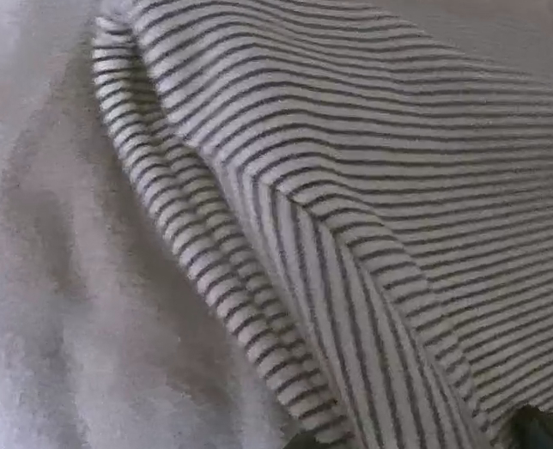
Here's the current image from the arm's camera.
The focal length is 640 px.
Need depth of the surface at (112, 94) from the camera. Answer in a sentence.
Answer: The camera sees the surface at (112, 94) at a depth of 16.6cm.
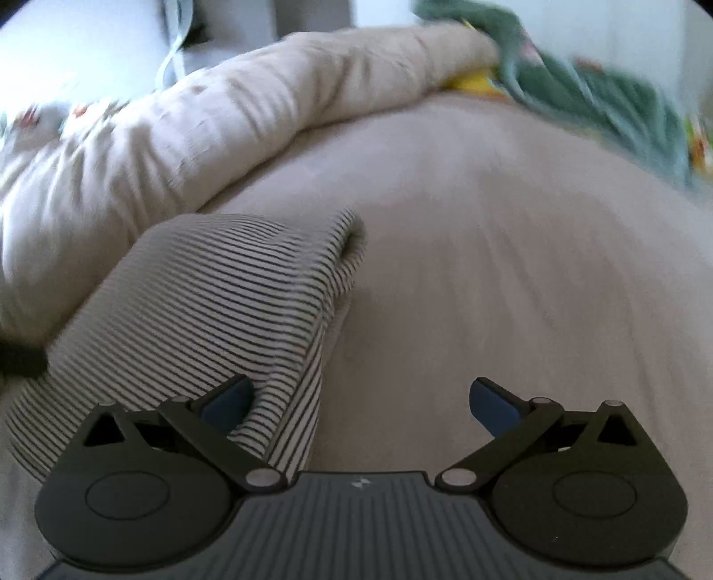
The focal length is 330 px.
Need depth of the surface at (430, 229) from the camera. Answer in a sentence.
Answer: The camera sees the surface at (430, 229) at a depth of 26.1cm.
